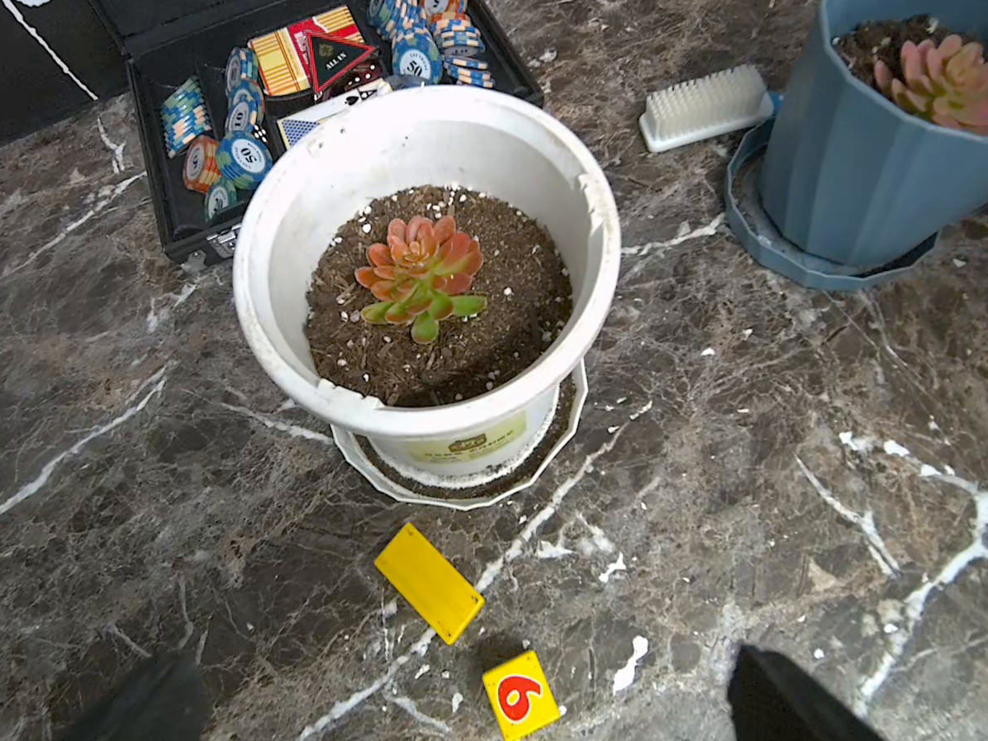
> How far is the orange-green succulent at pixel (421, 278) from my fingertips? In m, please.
The fingertips are 0.186 meters from the orange-green succulent at pixel (421, 278).
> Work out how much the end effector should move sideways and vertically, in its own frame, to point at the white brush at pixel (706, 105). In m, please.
To center the white brush at pixel (706, 105) on the tool axis, the gripper moves 0.173 meters to the right and 0.062 meters up.
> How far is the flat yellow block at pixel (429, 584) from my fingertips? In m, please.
The fingertips are 0.217 meters from the flat yellow block at pixel (429, 584).
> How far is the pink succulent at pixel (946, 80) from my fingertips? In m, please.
The fingertips are 0.371 meters from the pink succulent at pixel (946, 80).
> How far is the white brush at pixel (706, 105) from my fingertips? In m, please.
The fingertips are 0.410 meters from the white brush at pixel (706, 105).
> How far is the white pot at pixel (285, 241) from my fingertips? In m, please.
The fingertips are 0.211 meters from the white pot at pixel (285, 241).
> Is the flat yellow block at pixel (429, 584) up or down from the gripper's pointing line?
In the gripper frame, pointing straight at the flat yellow block at pixel (429, 584) requires the gripper to move down.
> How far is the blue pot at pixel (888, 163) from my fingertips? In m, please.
The fingertips are 0.313 meters from the blue pot at pixel (888, 163).
